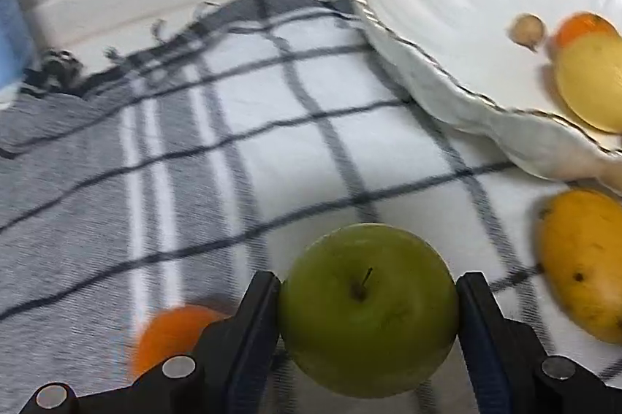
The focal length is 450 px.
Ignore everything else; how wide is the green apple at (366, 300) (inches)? 1.7 in or so.
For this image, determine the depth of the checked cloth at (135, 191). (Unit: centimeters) Somewhere near 21.4 cm.
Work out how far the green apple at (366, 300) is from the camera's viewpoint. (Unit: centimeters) Close to 10.1 cm.
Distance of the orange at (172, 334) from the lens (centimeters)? It's roughly 13.3 cm from the lens.
